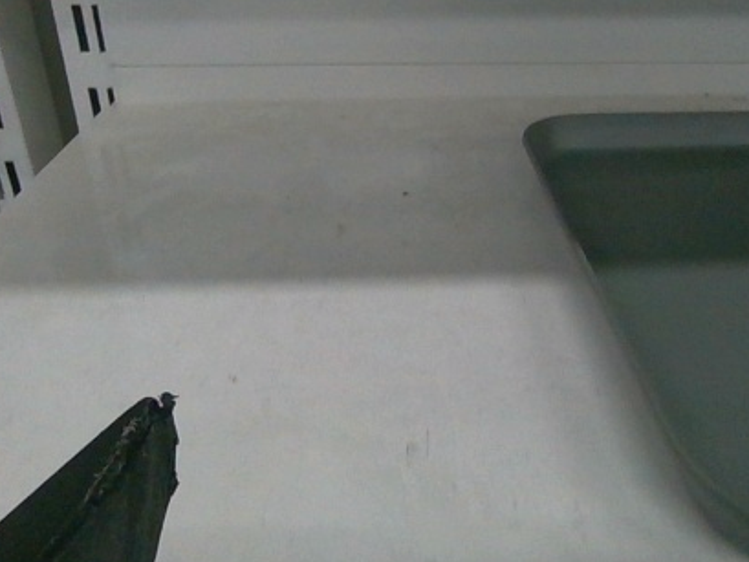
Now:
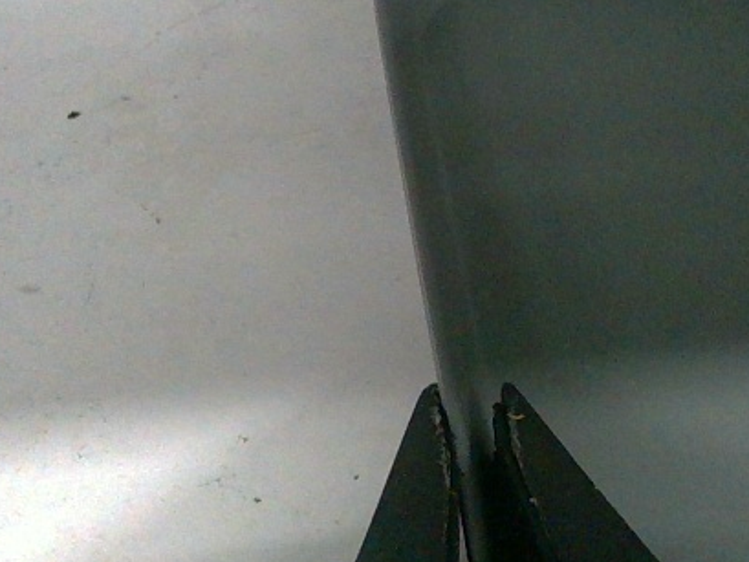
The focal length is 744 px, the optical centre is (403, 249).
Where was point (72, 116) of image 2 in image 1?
[405, 193]
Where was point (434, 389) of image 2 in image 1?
on the gripper
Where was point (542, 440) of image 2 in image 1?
on the gripper
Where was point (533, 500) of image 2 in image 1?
on the gripper
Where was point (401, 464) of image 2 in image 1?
on the gripper
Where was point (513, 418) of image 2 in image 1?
on the gripper
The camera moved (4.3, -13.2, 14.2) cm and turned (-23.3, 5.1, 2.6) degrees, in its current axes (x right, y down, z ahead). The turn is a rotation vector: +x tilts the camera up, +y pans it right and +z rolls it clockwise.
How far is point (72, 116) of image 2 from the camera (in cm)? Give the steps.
In image 1: (405, 193)
Lens distortion: small
With the camera's turn undone = (405, 193) rotated by (23.3, -5.1, -2.6) degrees = (323, -140)
Parallax in y = -140 - 116 = -256 px
Pixels from centre = -140 - 249 = -389 px
Depth = (focal length * move down - pixels from centre * move ahead) / parallax = (744 * (-13.2) - (-389) * 14.2) / (-256) = (-9820.8 - (-5523.8)) / (-256) = -4297 / (-256) = 16.8 cm
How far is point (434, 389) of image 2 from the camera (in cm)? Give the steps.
In image 1: it moves with the camera, so can't triangulate
Estimated depth: about 9.2 cm
